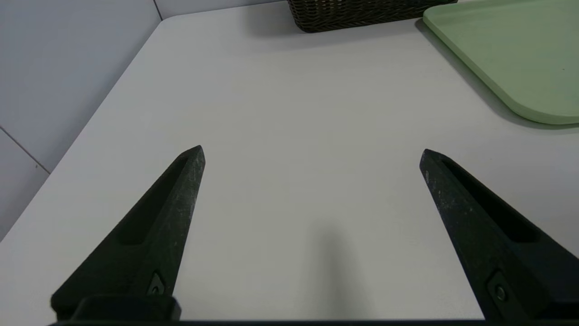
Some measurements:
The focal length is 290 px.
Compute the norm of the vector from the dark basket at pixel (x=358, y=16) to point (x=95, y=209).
around 39.6 cm
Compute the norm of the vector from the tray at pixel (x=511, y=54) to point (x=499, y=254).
around 33.9 cm
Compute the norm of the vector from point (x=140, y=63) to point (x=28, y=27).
around 15.3 cm
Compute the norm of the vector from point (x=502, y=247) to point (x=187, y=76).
around 38.1 cm
